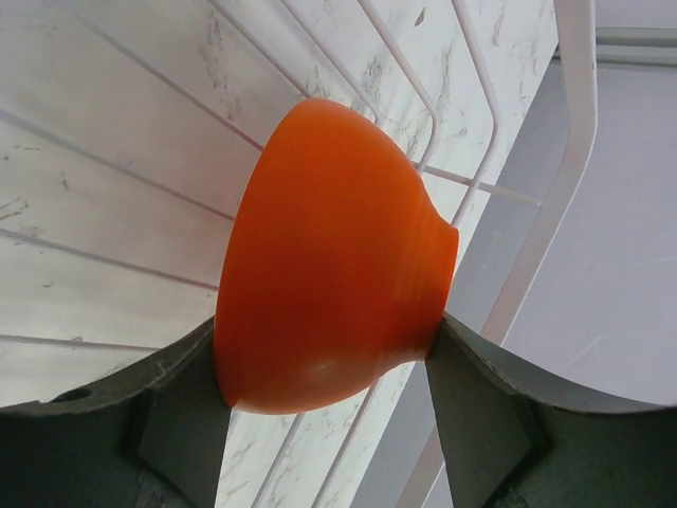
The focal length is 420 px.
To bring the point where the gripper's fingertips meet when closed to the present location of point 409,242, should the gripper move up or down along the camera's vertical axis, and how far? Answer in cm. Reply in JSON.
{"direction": "up", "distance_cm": 2.4}

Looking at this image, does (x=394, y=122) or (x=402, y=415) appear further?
(x=402, y=415)

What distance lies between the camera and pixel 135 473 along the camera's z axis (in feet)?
0.224

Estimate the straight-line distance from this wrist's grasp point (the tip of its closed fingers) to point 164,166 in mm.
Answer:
86

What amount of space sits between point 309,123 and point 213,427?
84 millimetres

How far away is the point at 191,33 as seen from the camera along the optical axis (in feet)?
0.494

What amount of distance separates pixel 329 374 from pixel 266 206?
4.5cm

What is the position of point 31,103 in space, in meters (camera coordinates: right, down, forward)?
(-0.092, -0.046, 0.123)

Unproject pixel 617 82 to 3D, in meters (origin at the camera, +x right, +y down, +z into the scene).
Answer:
(0.301, -0.185, 0.439)

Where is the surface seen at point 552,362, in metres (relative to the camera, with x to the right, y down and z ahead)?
(0.223, 0.111, 0.424)

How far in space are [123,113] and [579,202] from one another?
446mm

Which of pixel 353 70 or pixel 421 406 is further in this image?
pixel 421 406

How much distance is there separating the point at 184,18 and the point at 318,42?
0.220ft

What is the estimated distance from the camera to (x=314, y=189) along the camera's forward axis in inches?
4.00

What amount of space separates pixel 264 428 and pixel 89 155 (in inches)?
8.08

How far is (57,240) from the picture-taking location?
0.142 meters

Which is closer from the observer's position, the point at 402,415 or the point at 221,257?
the point at 221,257

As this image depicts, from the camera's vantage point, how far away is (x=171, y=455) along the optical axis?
0.083m

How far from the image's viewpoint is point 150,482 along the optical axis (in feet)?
0.241

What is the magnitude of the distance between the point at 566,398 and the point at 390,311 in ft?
0.165

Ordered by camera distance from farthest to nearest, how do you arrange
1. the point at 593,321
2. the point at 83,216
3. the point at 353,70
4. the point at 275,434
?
the point at 593,321 > the point at 275,434 > the point at 353,70 > the point at 83,216

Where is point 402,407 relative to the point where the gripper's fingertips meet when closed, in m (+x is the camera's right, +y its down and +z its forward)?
(0.082, 0.166, 0.354)

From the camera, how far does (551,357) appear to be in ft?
1.397

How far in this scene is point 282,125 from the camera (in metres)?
0.107

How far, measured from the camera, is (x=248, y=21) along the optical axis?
0.165 meters

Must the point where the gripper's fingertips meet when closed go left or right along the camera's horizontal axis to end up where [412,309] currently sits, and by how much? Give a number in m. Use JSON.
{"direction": "right", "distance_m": 0.023}

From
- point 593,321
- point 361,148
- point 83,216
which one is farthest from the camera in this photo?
point 593,321
